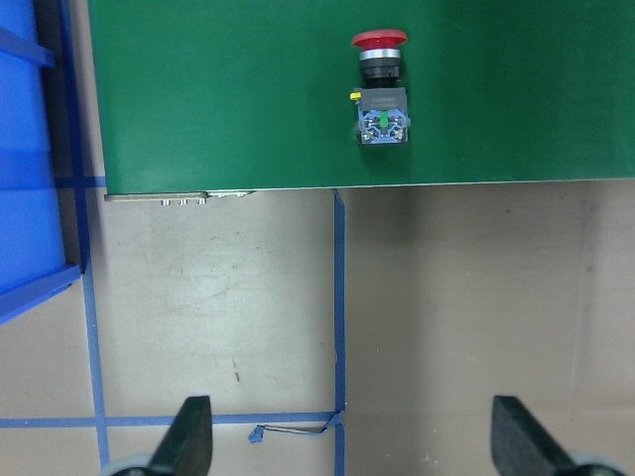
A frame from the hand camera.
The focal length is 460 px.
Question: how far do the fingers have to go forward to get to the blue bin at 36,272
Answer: About 22cm.

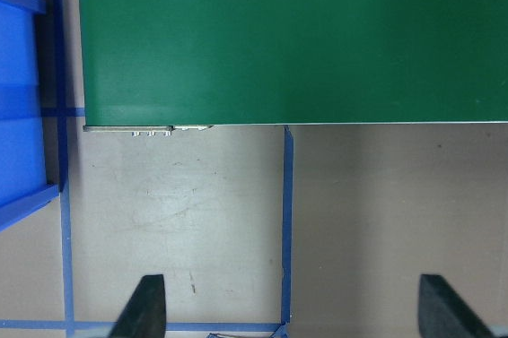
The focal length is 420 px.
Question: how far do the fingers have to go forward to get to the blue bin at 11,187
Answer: About 22cm.

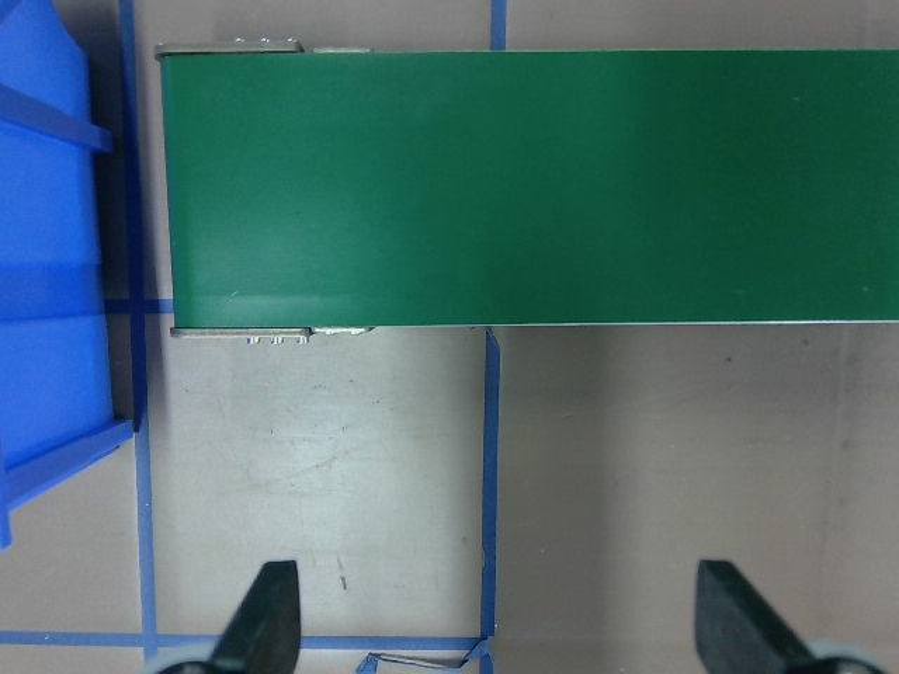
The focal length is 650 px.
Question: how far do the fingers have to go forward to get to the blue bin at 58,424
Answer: About 22cm.

